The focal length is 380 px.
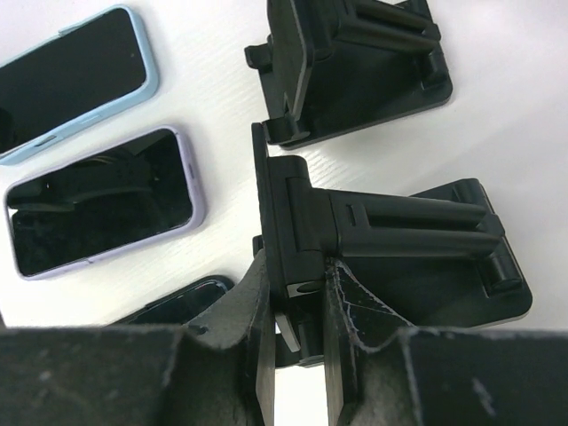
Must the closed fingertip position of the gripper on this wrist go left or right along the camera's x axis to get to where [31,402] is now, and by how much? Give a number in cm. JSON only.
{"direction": "left", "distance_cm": 2.8}

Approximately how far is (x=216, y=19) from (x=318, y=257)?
0.227 m

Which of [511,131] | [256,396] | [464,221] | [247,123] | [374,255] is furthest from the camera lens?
[247,123]

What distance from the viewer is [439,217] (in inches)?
5.99

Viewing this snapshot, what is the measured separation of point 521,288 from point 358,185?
0.111 meters

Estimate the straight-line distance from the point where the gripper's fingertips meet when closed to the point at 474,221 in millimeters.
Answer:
76

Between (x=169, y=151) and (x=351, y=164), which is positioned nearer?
(x=351, y=164)

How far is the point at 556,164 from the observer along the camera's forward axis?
0.212 meters

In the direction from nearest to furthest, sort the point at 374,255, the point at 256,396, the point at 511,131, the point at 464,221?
the point at 256,396, the point at 374,255, the point at 464,221, the point at 511,131

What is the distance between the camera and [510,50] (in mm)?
224

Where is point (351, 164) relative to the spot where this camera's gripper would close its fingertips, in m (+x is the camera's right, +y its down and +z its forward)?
(0.036, -0.048, 0.093)

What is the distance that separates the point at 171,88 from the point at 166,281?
0.451 feet

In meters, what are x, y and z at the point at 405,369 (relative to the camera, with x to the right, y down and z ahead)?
(0.010, 0.013, 0.032)

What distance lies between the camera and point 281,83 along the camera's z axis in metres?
0.214

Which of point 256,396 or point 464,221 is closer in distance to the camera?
point 256,396

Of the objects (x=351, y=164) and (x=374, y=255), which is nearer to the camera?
(x=374, y=255)

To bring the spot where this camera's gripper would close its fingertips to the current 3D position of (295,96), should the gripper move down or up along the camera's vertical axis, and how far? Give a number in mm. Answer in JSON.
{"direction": "up", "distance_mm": 74}

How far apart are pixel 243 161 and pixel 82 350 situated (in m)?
0.231

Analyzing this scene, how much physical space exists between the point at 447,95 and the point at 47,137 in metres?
0.279

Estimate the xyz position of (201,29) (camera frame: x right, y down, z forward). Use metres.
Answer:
(-0.059, -0.132, 0.278)

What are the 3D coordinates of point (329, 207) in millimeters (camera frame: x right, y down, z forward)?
(16, -2, 130)

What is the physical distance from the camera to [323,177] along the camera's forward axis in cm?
24.6

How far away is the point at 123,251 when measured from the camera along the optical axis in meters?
0.270

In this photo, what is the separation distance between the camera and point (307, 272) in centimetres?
11.4

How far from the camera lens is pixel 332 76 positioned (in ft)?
0.797

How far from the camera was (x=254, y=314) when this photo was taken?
0.281 feet

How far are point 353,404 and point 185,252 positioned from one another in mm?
221
